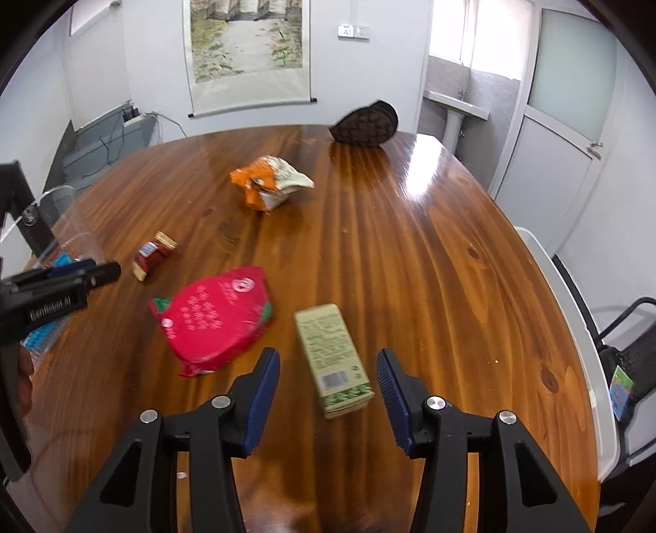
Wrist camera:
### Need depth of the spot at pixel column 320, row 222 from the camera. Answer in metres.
0.289 metres.

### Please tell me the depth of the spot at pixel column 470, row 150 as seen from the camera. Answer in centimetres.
Close to 184.5 centimetres.

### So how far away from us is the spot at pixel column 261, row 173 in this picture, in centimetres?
I'd estimate 26.6 centimetres.

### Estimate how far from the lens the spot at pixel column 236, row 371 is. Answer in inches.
Roughly 6.9 inches from the viewpoint.

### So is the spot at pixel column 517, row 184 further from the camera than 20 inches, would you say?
Yes.

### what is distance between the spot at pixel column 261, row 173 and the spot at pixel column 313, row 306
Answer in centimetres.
The distance is about 17.0 centimetres.

